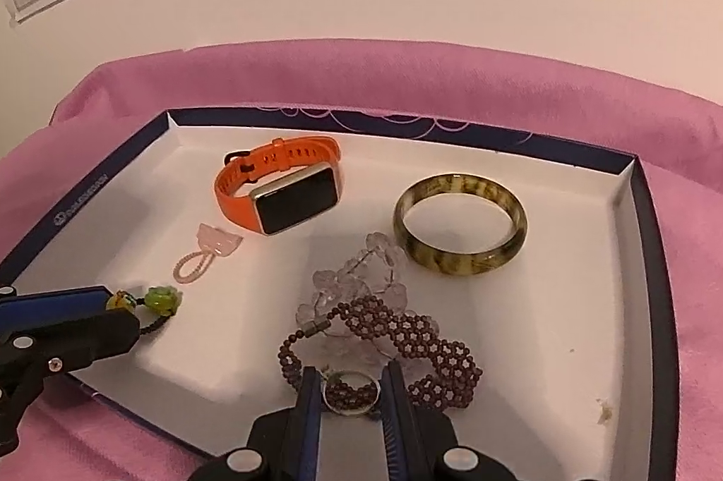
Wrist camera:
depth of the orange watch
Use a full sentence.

Looking through the camera, the orange watch is about 0.203 m away.

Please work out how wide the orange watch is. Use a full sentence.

The breadth of the orange watch is about 0.063 m.

